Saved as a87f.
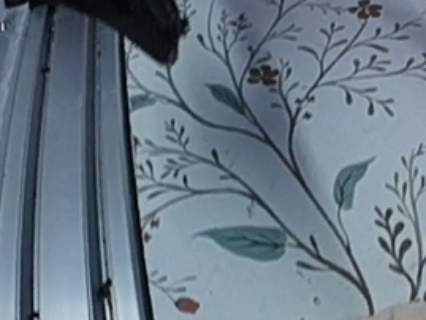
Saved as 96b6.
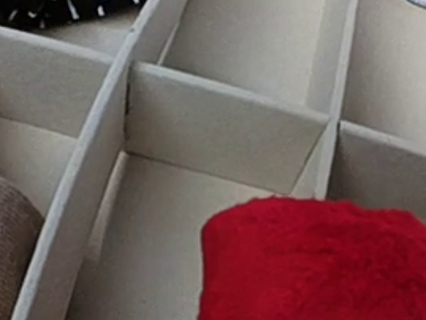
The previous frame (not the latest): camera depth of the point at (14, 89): 282 mm.
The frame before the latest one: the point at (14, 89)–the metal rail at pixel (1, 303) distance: 132 mm.
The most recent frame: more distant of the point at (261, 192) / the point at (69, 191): The point at (261, 192).
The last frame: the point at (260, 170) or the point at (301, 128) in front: The point at (301, 128).
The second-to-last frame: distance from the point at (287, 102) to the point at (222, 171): 47 mm.
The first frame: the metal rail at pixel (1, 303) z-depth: 191 mm.
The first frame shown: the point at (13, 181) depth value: 233 mm.
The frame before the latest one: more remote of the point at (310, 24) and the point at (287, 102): The point at (310, 24).
